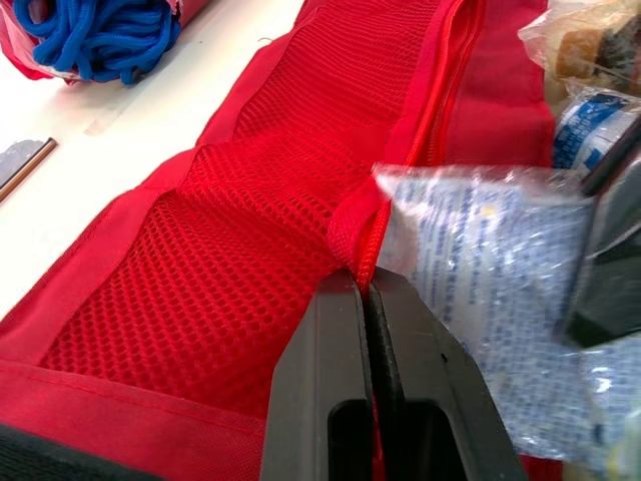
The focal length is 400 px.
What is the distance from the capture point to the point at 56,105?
38.4 centimetres

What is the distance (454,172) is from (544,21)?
11.5cm

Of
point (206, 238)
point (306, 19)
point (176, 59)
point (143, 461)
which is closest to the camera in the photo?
point (143, 461)

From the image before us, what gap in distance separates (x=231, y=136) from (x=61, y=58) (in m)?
0.23

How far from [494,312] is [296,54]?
6.53 inches

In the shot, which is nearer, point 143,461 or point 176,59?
point 143,461

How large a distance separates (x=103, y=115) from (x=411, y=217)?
321 mm

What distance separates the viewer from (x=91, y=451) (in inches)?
3.43

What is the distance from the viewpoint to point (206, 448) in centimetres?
8.4

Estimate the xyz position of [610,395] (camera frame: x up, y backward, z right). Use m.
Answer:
(-0.033, -0.084, 0.062)

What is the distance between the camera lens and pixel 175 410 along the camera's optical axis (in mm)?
91

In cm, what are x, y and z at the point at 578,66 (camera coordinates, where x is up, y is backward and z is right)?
(6.8, -14.9, 9.8)

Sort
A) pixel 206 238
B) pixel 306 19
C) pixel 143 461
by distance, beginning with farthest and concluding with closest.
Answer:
pixel 306 19 > pixel 206 238 > pixel 143 461

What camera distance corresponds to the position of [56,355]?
11.0 cm

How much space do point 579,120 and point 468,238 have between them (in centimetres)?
7.5

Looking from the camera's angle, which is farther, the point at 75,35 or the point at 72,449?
the point at 75,35

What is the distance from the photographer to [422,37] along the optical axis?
0.571ft

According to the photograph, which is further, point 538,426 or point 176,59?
point 176,59

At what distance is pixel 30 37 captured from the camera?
0.32 m

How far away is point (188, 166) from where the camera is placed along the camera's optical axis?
0.521ft

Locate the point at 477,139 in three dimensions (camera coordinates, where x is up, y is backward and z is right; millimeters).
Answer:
(36, -138, 55)

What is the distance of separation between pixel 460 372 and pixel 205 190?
0.11 m

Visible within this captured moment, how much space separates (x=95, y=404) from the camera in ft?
0.31
